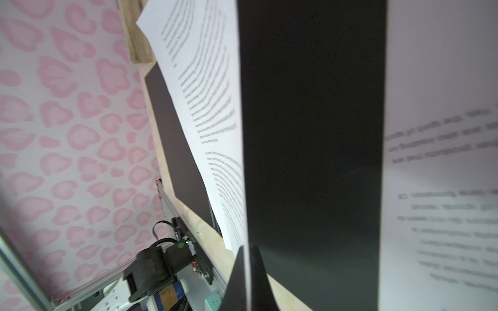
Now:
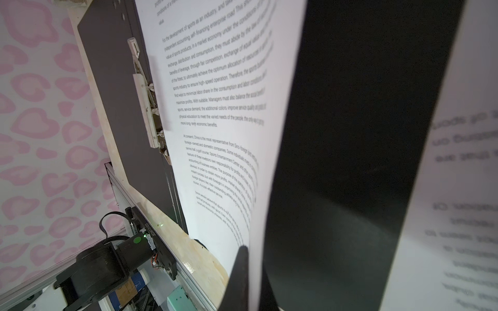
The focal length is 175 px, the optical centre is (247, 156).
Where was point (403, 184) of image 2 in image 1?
[376, 181]
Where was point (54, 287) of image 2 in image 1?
[123, 279]
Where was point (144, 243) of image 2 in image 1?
[186, 249]
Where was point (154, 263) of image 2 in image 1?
[194, 268]
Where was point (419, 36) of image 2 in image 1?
[365, 82]
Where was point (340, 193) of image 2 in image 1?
[335, 192]
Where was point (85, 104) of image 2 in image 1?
[144, 132]
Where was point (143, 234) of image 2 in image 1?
[185, 240]
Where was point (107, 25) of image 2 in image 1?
hidden
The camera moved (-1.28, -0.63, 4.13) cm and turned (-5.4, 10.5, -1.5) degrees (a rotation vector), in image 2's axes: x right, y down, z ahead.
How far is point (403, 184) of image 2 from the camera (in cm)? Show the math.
Same point in image 1: (376, 181)
Lens distortion: small
With the camera's turn undone = (376, 181) rotated by (5.4, -10.5, 1.5) degrees = (331, 165)
Disparity in x = 331 − 403 = -72 px
Pixels from centre = 331 − 247 = 84 px
Depth = (focal length × move right − pixels from centre × move ahead) / disparity = (175 × (-1.28) − 84 × 4.13) / (-72) = (-224 − 346.92) / (-72) = -570.92 / (-72) = 7.9 cm
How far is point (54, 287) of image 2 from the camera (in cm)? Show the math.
Same point in image 1: (123, 279)
Lens distortion: small, but non-square pixels can throw off triangulation
Estimated depth ≈ 29.5 cm
